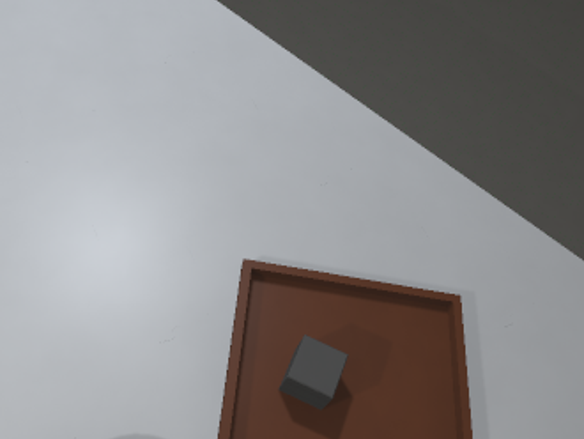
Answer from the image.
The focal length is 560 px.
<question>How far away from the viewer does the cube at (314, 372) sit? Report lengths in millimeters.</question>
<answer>The camera is 423 millimeters from the cube at (314, 372).</answer>
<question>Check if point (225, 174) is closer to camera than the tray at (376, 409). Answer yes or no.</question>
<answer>No</answer>
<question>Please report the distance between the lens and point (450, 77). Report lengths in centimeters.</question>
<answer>I'd say 187 centimeters.</answer>
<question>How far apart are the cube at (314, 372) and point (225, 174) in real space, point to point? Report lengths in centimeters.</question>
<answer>My estimate is 22 centimeters.</answer>
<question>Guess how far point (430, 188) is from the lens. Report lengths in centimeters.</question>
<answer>Roughly 60 centimeters.</answer>
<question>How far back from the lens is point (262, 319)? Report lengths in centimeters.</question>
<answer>Somewhere near 48 centimeters.</answer>
